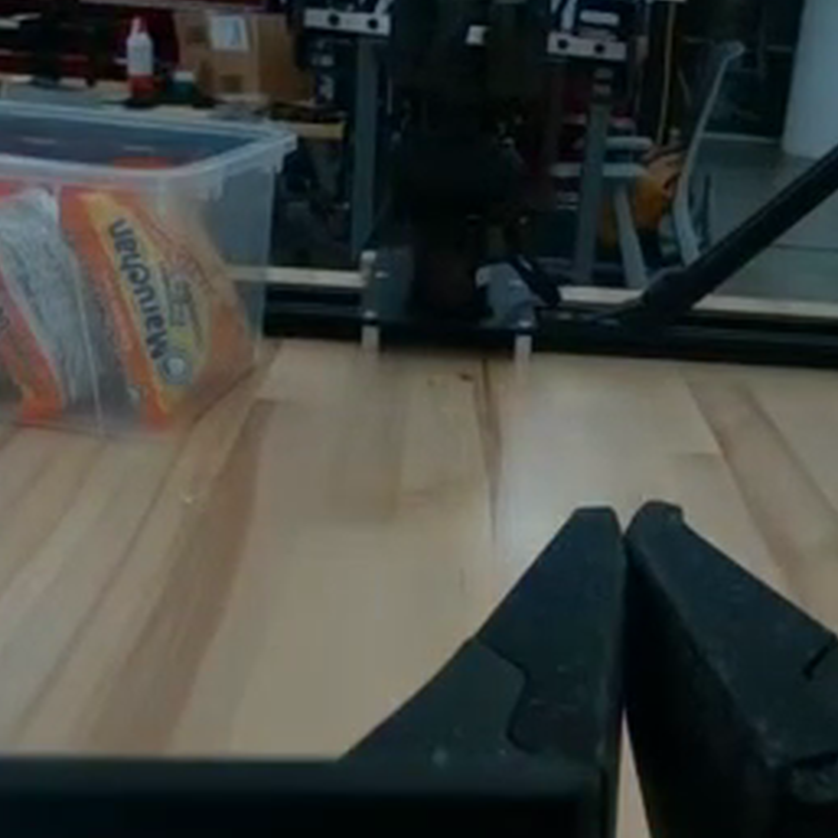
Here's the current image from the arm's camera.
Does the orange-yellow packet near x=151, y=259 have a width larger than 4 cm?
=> Yes
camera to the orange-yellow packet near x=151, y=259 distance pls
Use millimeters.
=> About 531 mm
